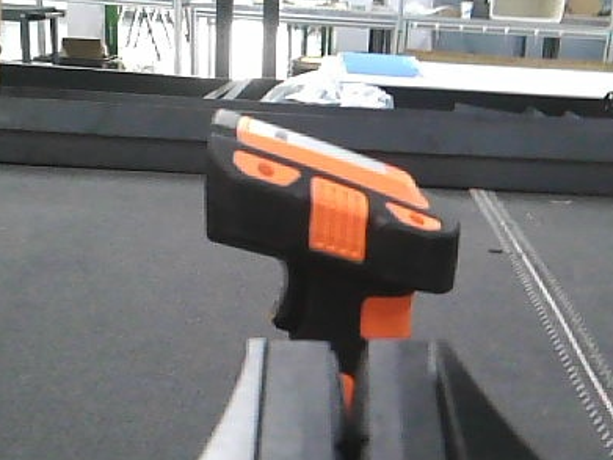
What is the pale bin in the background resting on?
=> A metal shelf
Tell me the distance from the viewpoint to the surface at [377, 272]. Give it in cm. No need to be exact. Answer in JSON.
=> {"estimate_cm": 28}
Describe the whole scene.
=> A black and orange gun-shaped device is in front of two dark gripper fingers, over a dark grey surface with a metallic strip running along the right side. A black raised edge crosses behind it. Beyond that are a crinkled pale plastic-like item, something blue, and metal shelving with a pale bin on it.
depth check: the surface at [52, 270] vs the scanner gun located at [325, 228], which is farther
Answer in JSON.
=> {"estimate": "surface at [52, 270]"}
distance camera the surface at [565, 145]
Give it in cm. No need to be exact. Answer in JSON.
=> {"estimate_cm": 89}
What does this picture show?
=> A black and orange handheld device, shaped like a scanner gun, is upright at the tips of a gripper above a dark grey surface.
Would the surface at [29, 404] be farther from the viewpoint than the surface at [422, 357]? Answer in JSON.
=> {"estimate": true}
